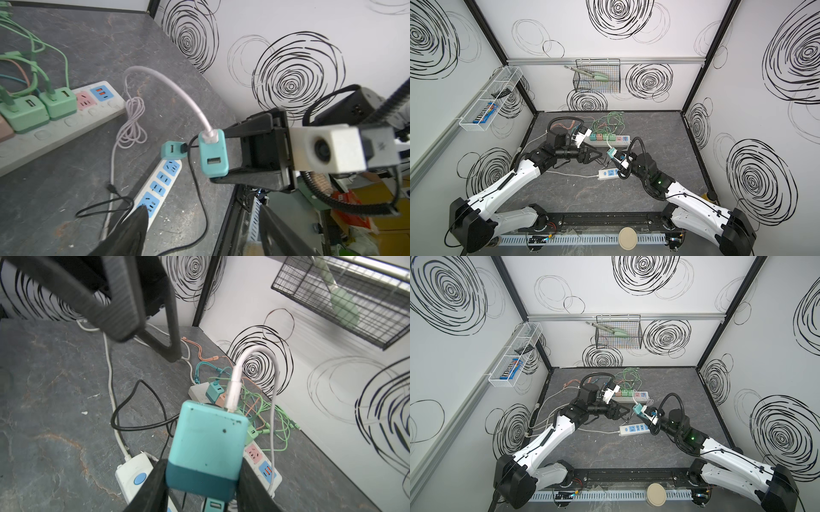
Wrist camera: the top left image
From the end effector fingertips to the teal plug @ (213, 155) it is 5 centimetres.
